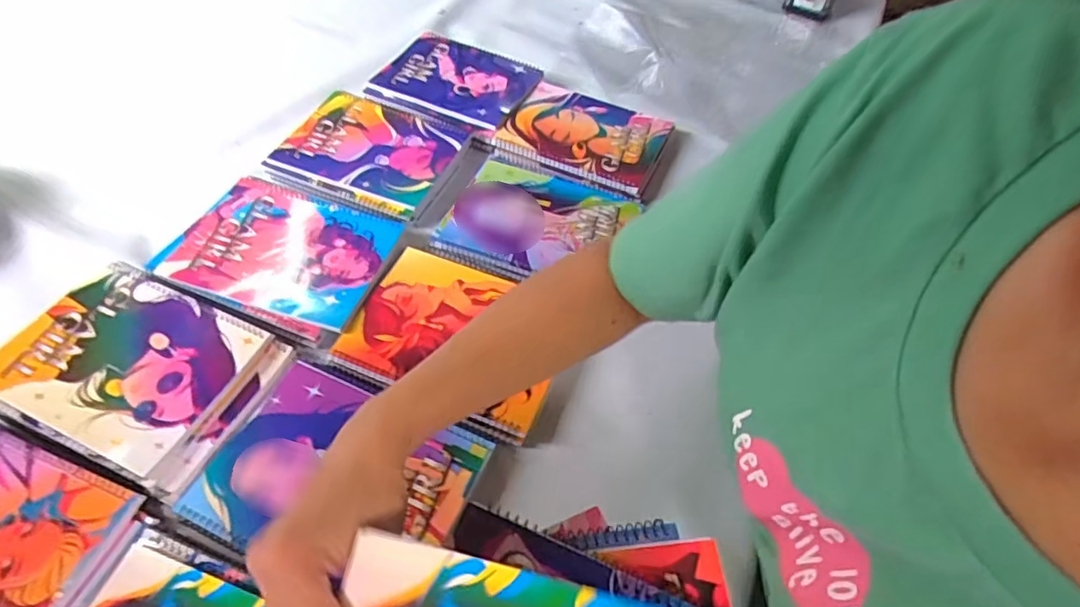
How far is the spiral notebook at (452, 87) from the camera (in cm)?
77.5
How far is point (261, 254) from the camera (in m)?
0.577
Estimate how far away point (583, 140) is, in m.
0.726
